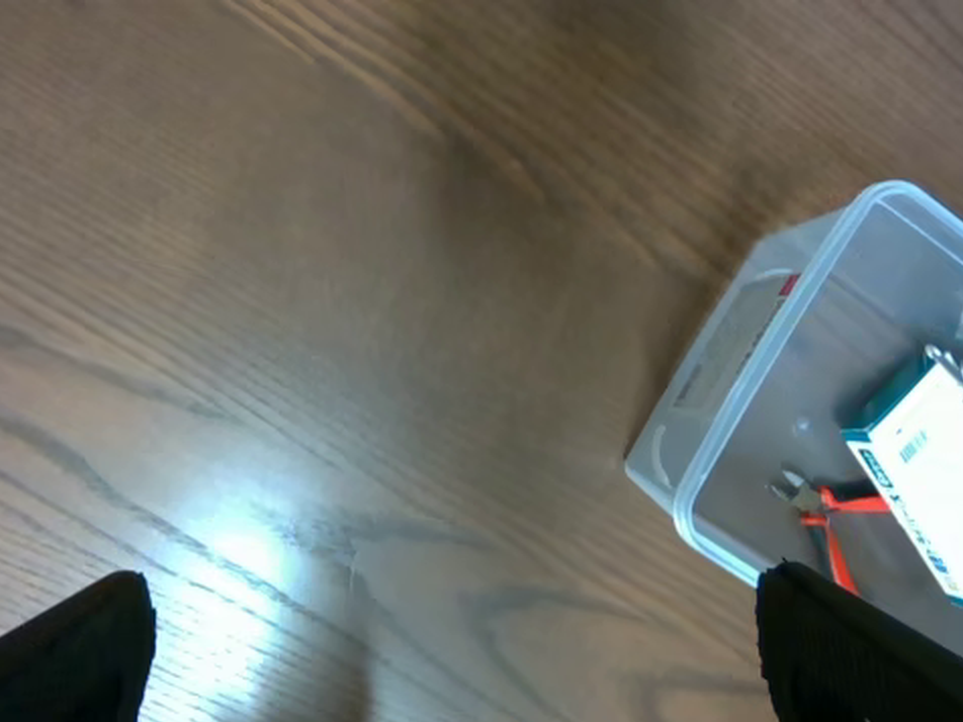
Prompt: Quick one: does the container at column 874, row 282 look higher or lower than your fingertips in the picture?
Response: Higher

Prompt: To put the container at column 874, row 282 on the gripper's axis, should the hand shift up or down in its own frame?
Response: Down

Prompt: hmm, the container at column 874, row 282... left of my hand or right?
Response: Right

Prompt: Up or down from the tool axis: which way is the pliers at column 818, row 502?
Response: Down

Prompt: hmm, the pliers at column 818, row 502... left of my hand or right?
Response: Right

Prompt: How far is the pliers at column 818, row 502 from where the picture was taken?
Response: 0.389 m

